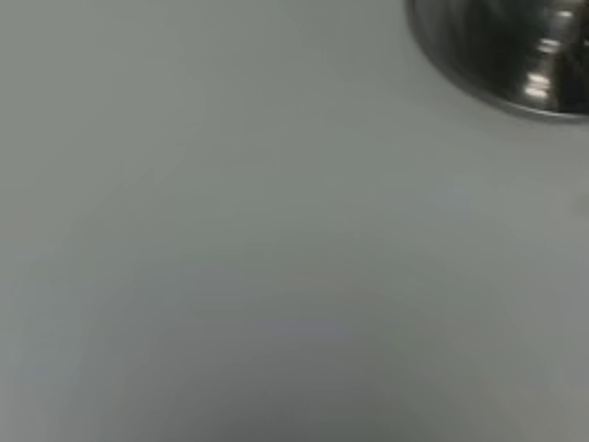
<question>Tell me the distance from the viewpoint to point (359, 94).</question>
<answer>43.4 cm</answer>
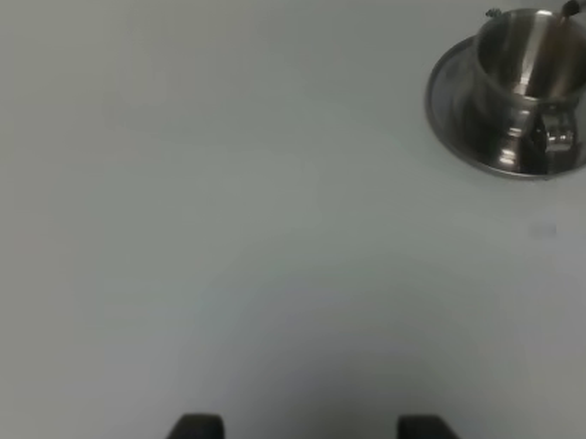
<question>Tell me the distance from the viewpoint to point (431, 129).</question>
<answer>44.5 cm</answer>
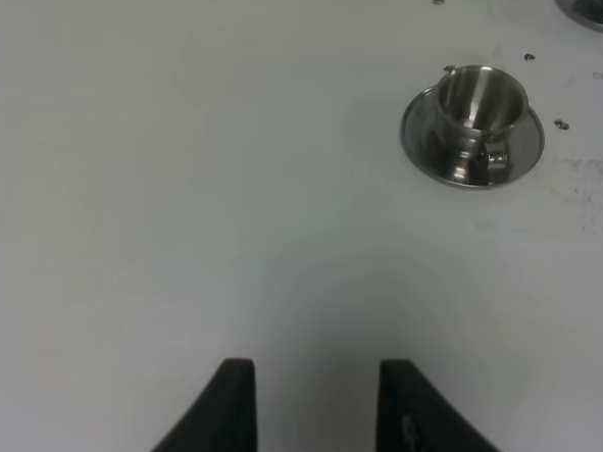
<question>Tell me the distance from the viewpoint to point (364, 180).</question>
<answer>43.0 cm</answer>
